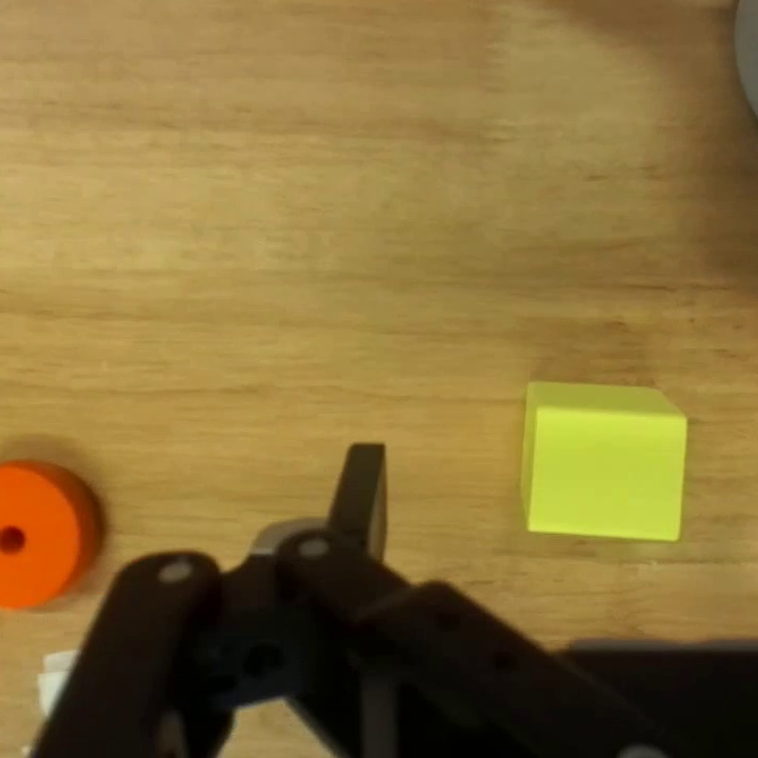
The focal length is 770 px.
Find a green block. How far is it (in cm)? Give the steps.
Pixel: (604, 435)
Edges: (523, 456), (684, 465)
Size in pixels = √((684 - 523)² + (465 - 456)²) = 161 px
True size ≈ 3.5 cm
Distance from the camera = focal length × true size / size in pixels = 770 × 3.5 / 161 = 16.7 cm
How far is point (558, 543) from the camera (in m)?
0.203
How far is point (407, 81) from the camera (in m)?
0.199
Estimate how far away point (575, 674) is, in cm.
8.1
